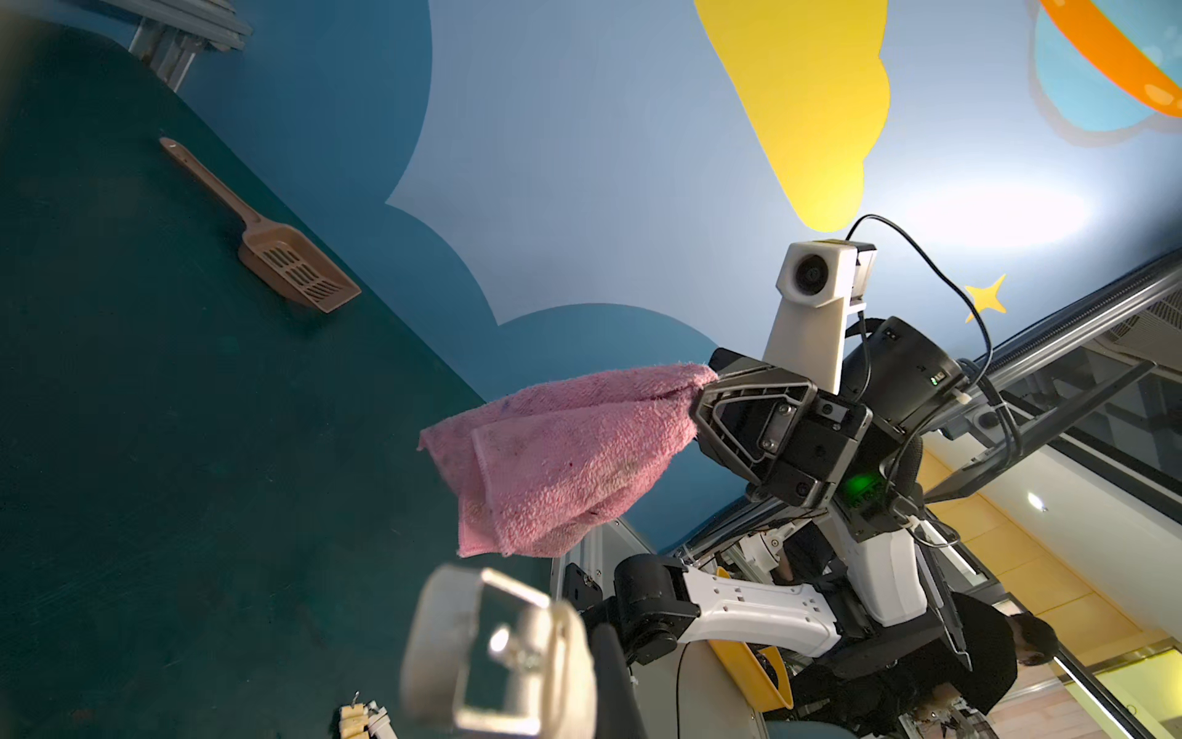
Figure out the length of the pink cloth.
=> 132 millimetres
